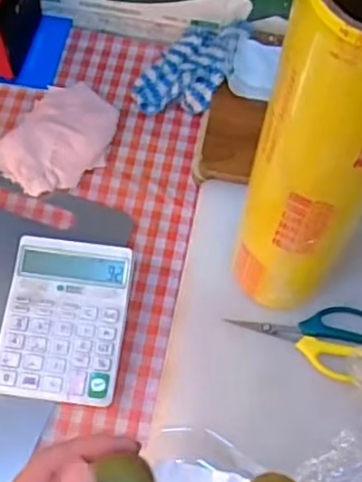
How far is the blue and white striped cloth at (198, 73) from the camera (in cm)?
79.5
